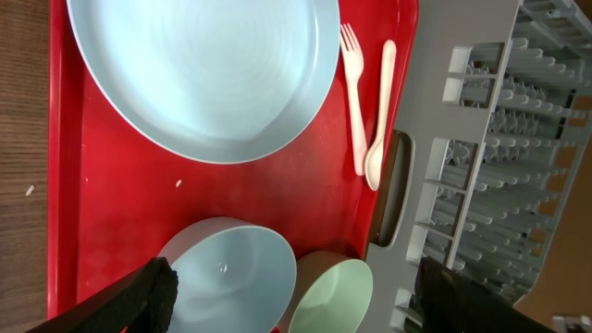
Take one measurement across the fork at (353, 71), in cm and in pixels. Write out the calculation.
True size: about 13.5 cm
Edges: (348, 23), (364, 158)
Size in pixels = sqrt((364 - 348)^2 + (158 - 23)^2) = 136 px
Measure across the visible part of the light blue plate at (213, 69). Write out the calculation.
True size: about 17.0 cm
Edges: (96, 81), (331, 81)
Size in pixels = 331 - 96 = 235 px
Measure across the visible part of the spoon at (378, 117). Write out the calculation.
True size: about 15.6 cm
Edges: (370, 186), (388, 40)
Size in pixels = sqrt((388 - 370)^2 + (186 - 40)^2) = 147 px
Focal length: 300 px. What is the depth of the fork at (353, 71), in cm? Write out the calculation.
Distance from the camera = focal length * true size / size in pixels = 300 * 13.5 / 136 = 29.8 cm
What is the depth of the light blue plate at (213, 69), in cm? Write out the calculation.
Distance from the camera = focal length * true size / size in pixels = 300 * 17.0 / 235 = 21.7 cm
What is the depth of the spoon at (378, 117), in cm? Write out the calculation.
Distance from the camera = focal length * true size / size in pixels = 300 * 15.6 / 147 = 31.8 cm
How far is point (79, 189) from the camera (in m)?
0.185
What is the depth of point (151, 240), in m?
0.220
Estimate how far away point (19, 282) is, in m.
0.181
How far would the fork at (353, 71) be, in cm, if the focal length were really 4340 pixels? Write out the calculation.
Distance from the camera = focal length * true size / size in pixels = 4340 * 13.5 / 136 = 430.8 cm
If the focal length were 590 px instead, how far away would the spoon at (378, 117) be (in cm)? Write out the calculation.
Distance from the camera = focal length * true size / size in pixels = 590 * 15.6 / 147 = 62.6 cm
